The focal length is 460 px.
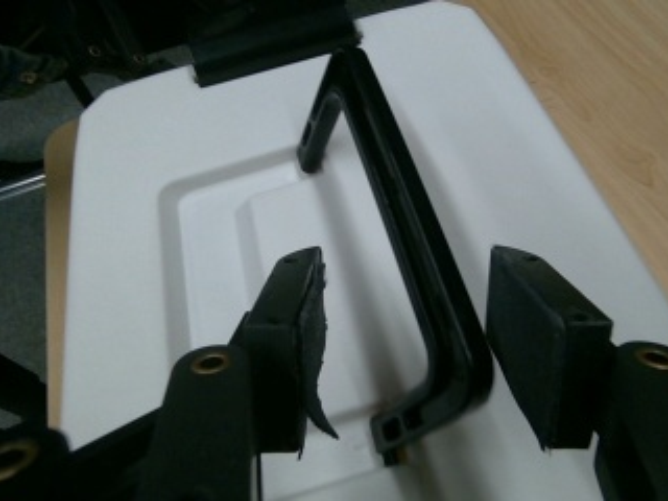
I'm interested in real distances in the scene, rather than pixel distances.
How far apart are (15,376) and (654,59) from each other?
66.6cm

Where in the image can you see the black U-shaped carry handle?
(418, 259)

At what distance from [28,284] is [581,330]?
133.0 centimetres

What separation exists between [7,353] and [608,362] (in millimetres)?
1286

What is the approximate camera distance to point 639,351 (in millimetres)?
65

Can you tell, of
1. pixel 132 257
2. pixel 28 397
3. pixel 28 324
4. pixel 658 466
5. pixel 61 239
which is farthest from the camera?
pixel 28 324

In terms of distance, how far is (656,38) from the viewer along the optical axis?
0.344m

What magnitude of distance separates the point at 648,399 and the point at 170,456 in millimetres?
59

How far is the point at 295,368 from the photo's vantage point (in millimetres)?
73

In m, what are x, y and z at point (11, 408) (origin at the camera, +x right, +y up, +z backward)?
(-0.349, -0.171, -0.518)

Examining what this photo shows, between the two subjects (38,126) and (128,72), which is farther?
(38,126)

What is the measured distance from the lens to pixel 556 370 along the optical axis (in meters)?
0.068

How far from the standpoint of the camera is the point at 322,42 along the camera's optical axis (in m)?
0.222

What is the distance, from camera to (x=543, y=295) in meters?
0.074

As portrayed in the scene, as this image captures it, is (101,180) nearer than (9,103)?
Yes

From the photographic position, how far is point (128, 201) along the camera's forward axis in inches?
7.74

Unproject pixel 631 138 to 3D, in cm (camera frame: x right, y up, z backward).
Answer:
(21.3, 8.0, -30.8)

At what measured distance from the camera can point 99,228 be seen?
192 mm
